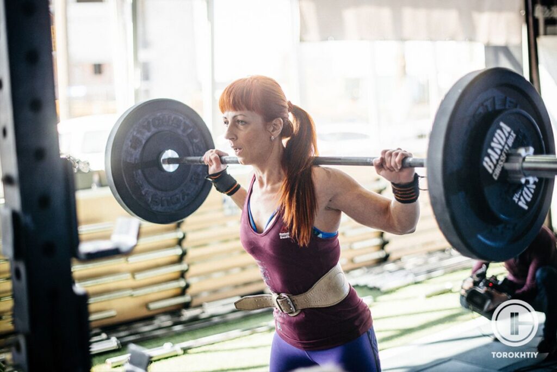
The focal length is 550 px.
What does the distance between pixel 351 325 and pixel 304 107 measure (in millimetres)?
3720

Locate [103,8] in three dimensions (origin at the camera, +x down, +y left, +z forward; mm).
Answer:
(-1370, 1355, 4234)

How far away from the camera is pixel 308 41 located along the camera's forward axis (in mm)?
4492

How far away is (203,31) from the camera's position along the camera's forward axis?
15.1ft

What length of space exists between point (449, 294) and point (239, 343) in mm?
1903

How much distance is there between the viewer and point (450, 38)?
212 inches

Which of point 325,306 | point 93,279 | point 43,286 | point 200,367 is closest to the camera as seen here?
point 43,286

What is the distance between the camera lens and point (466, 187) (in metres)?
1.31

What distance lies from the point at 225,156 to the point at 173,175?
0.28 meters

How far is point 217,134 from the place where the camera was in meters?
4.88

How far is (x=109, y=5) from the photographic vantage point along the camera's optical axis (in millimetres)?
4234

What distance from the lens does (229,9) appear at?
468cm

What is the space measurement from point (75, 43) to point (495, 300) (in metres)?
3.42

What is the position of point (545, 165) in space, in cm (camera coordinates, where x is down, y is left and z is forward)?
(-5, -62, 127)

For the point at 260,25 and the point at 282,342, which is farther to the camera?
the point at 260,25

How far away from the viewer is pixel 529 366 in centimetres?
305

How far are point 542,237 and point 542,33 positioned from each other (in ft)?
11.1

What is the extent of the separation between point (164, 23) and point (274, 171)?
3001 millimetres

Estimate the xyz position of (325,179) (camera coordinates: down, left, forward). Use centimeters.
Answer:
(-2, -15, 173)

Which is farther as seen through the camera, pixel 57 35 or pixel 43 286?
pixel 57 35

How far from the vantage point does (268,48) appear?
16.2 feet

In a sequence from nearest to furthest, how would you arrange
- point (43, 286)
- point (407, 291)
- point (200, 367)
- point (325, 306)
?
1. point (43, 286)
2. point (325, 306)
3. point (200, 367)
4. point (407, 291)

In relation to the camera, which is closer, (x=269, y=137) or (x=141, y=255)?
(x=269, y=137)
